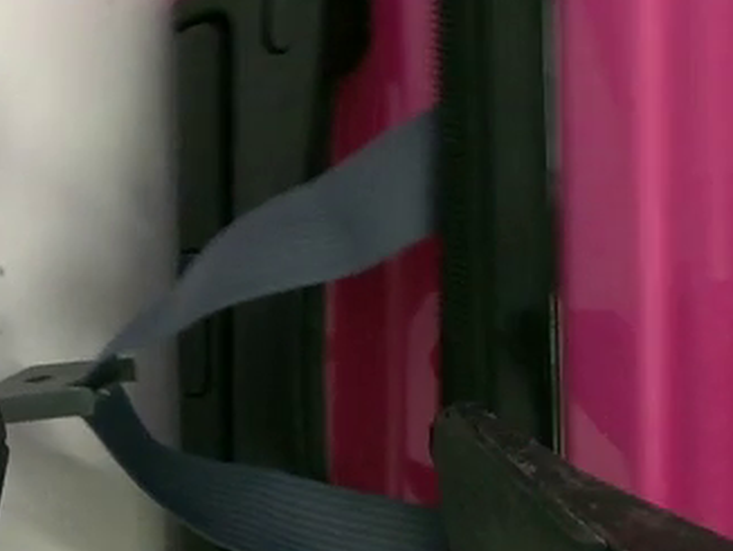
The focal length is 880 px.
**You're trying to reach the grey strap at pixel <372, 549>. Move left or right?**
right

